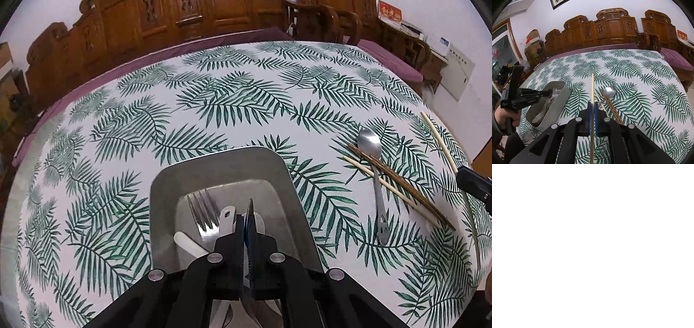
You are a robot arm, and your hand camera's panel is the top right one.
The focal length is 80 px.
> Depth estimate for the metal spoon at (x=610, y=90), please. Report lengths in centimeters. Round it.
24 cm
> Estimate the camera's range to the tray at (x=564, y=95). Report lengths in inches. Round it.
11 in
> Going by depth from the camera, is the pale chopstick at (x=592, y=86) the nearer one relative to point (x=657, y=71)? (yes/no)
yes
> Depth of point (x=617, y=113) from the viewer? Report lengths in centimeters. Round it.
20 cm
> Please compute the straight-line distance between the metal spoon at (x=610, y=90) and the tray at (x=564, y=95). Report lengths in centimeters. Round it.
16 cm
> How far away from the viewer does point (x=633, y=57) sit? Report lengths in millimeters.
422 mm
